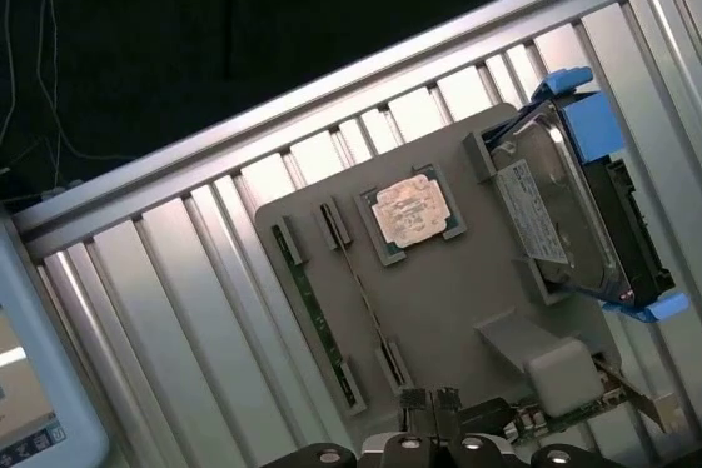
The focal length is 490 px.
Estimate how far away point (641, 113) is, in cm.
37.0
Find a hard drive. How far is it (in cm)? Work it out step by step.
Position in the image: (573, 213)
Endpoints: (533, 110), (613, 302)
Span in the image = √((613 − 533)² + (302 − 110)²) = 208 px
Real span ≈ 10.0 cm
Depth = focal length × real span / span in the image = 490 × 10.0 / 208 = 23.6 cm
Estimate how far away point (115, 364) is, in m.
0.359
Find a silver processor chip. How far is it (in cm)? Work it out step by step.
Position in the image: (409, 210)
Endpoints: (378, 224), (444, 197)
Span in the image = √((444 − 378)² + (224 − 197)²) = 71 px
Real span ≈ 5.0 cm
Depth = focal length × real span / span in the image = 490 × 5.0 / 71 = 34.5 cm
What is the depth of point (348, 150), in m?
0.366
